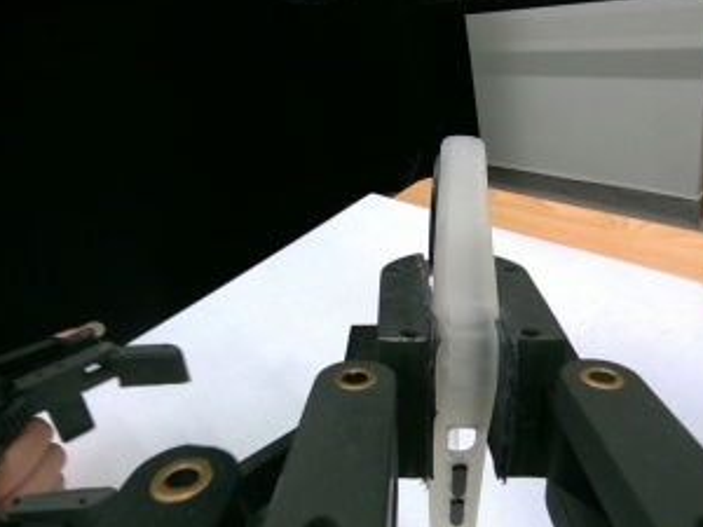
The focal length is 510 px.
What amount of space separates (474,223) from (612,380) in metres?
0.05

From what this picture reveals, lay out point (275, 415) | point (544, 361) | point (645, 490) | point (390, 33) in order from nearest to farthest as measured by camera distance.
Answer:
point (645, 490) < point (544, 361) < point (275, 415) < point (390, 33)

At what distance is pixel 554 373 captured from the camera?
7.6cm

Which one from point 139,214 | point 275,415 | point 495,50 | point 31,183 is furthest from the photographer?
point 495,50

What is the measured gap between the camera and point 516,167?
1780 mm

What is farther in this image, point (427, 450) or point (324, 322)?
point (324, 322)

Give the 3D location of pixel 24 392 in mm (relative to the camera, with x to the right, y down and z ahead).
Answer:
(-164, 65, 275)

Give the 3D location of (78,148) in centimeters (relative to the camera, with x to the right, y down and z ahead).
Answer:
(-54.4, -23.1, 108.6)

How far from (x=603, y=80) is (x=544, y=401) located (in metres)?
1.53

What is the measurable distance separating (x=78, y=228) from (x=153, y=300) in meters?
0.24

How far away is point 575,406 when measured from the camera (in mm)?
64

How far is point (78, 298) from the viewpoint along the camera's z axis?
116.8 centimetres

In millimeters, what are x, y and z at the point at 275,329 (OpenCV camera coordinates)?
(-68, 60, 478)

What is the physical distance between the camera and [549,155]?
1637 millimetres

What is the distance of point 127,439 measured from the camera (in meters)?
0.41

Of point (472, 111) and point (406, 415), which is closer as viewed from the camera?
point (406, 415)

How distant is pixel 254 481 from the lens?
0.07m

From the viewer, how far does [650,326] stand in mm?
339

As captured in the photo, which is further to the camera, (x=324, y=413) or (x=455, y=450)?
(x=455, y=450)

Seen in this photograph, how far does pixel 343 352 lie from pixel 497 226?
23.9cm

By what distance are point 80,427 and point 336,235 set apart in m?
0.35

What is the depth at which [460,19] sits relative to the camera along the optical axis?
133.4 centimetres

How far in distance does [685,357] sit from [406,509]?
0.667 feet
